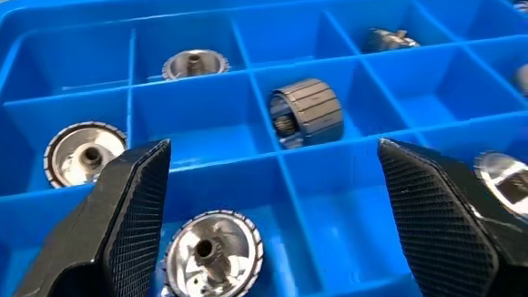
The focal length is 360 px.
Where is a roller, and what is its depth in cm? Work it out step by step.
Pixel: (213, 257)
Endpoints: (181, 228), (246, 293)
Size in the image = √((246 - 181)² + (293 - 228)²) = 92 px
Real size ≈ 3.1 cm
Depth = focal length × real size / size in the image = 360 × 3.1 / 92 = 12.1 cm
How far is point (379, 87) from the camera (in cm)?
16.1
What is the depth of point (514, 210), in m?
0.126
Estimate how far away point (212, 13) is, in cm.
18.7
